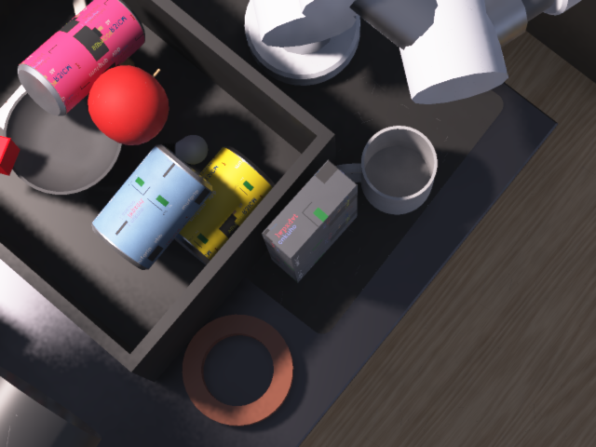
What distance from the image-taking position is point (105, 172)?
59.58 inches

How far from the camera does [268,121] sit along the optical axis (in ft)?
5.220

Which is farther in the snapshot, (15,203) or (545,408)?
(545,408)

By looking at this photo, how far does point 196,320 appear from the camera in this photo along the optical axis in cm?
153.6

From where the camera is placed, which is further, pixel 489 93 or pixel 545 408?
pixel 545 408

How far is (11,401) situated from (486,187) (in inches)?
27.63

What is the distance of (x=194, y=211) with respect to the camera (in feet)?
4.928

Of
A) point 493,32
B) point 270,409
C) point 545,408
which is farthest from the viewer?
point 545,408

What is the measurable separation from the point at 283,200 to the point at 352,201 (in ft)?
0.230

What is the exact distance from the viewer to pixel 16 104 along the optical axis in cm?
152.9

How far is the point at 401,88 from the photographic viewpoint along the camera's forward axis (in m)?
1.628

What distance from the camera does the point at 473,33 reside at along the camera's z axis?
1.404 m

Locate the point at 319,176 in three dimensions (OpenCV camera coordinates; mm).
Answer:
(21, -45, 1428)

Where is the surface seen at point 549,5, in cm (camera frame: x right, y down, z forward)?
(24.8, -21.5, 147.2)

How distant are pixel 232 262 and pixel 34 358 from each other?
27.3 centimetres

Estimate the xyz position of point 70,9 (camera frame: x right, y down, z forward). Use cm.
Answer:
(-25.1, -23.6, 165.2)

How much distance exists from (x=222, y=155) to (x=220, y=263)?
16.6cm

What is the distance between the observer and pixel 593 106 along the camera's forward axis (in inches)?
101.36

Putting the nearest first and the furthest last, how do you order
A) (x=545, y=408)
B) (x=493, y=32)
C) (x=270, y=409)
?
(x=493, y=32)
(x=270, y=409)
(x=545, y=408)

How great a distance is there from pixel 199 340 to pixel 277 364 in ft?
0.282

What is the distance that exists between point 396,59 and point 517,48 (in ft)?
3.308

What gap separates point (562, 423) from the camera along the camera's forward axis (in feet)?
8.168

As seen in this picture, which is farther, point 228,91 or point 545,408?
point 545,408
